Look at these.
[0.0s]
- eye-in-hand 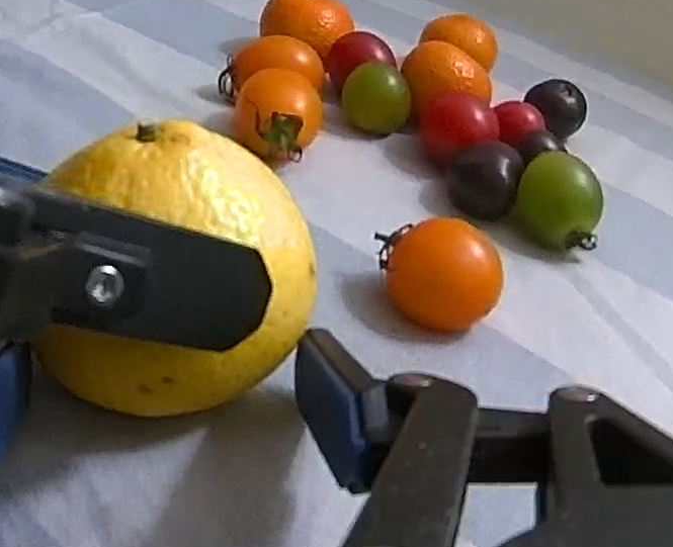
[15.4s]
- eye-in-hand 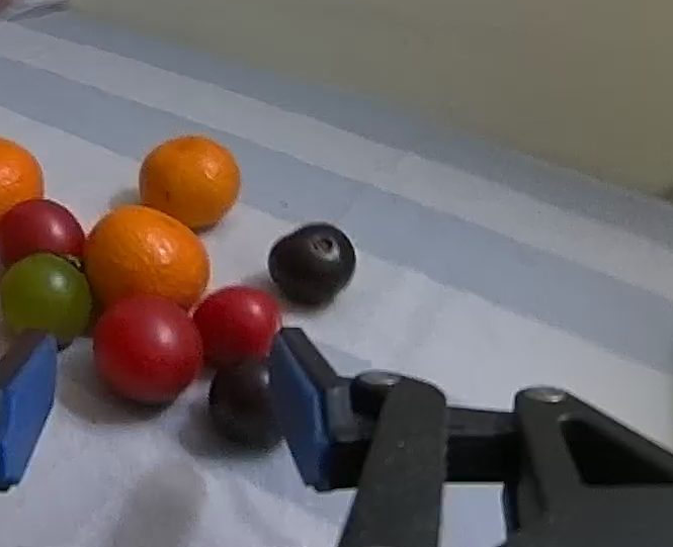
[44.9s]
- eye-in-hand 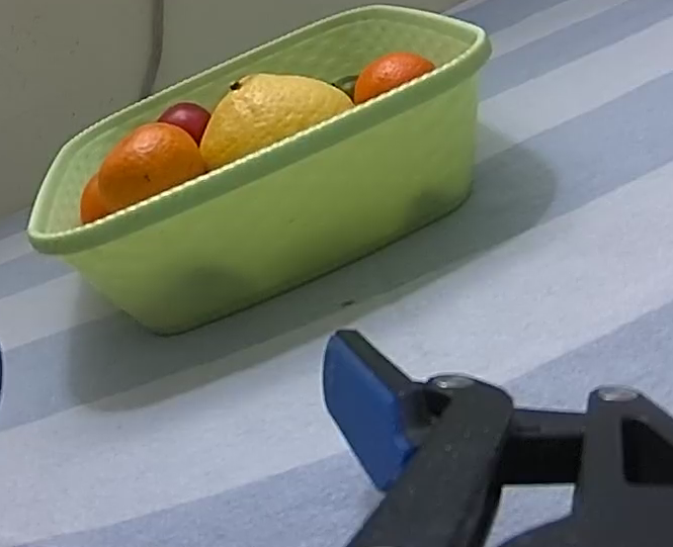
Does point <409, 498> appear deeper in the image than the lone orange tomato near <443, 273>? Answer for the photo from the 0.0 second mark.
No.
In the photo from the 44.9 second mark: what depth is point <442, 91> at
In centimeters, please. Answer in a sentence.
Point <442, 91> sits about 23.2 cm away.
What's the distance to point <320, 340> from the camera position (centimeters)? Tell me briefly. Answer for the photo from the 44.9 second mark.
About 23.2 cm from the camera.
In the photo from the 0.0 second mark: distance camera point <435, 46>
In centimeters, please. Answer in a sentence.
That's 28.6 cm.
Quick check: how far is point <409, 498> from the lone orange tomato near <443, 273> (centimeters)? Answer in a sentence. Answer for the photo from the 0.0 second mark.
It comes to 11.4 cm.
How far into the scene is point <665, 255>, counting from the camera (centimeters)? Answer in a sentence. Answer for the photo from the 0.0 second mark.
It's about 25.7 cm away.
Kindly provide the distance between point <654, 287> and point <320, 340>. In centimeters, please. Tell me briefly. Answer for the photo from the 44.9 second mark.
About 10.0 cm apart.
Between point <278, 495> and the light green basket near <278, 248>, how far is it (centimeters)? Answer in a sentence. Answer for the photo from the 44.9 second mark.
It's about 9.2 cm.
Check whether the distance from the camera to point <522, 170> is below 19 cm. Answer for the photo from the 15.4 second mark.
No.
